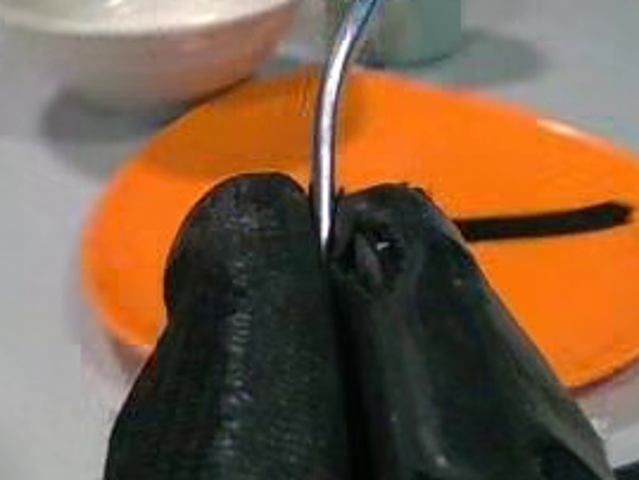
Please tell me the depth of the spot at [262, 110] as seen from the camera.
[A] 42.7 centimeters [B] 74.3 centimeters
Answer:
[A]
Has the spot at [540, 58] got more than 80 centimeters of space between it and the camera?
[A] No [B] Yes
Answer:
[A]
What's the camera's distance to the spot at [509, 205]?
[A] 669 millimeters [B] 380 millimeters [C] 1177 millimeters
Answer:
[B]
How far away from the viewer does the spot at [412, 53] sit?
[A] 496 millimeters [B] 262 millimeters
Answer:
[A]
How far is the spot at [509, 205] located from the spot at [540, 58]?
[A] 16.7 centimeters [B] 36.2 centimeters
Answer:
[A]
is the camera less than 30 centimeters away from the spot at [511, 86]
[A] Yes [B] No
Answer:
[B]
